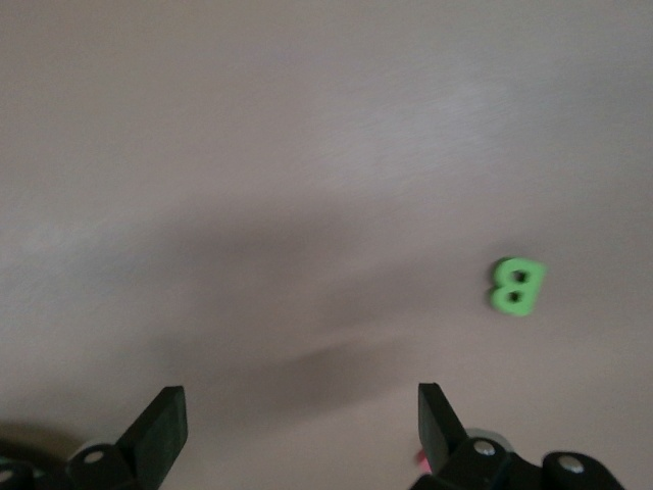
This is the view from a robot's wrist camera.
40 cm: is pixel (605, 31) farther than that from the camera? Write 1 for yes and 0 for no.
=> 0
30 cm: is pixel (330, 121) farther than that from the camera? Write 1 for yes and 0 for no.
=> 0
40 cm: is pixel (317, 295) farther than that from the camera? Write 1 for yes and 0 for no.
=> 0
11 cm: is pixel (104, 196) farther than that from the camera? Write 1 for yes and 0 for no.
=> 1
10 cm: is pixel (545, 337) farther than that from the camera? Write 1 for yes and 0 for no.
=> 1
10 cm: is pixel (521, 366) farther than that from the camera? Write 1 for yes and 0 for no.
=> 1
